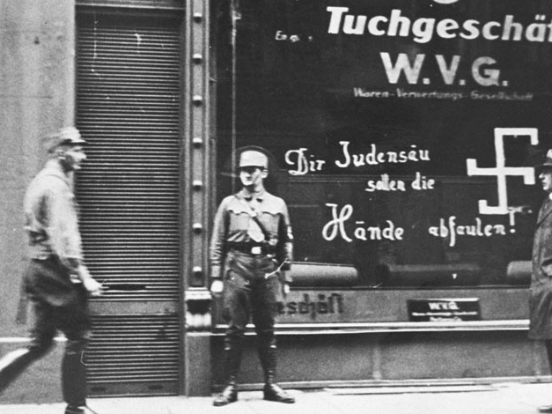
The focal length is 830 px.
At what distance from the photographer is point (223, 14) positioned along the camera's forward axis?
8.48 metres

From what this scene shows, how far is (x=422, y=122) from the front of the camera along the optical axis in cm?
895

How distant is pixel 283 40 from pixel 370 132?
52.3 inches

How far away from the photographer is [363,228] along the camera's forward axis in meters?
8.73

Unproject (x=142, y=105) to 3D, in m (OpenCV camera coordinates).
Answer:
(-1.32, -1.01, 8.19)

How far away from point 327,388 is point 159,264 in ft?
6.77

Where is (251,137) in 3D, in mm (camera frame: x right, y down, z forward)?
(-252, -706, 8506)

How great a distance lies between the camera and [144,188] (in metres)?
8.12

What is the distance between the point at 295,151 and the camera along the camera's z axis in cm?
861

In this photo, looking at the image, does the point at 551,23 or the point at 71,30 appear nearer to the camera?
the point at 71,30

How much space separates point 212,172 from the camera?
8.31 m

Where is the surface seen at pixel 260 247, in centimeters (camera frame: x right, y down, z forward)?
(-15, 37, 770)

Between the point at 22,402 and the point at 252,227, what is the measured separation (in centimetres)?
262

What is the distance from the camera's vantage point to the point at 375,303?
8.65m

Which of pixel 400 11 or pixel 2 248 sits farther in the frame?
pixel 400 11

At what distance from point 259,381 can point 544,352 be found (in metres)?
3.05

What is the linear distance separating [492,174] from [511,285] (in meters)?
1.20

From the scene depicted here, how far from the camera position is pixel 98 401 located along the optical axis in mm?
7794

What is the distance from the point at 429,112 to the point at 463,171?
731mm

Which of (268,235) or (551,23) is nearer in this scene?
(268,235)

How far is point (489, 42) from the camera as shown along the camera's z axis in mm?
9225
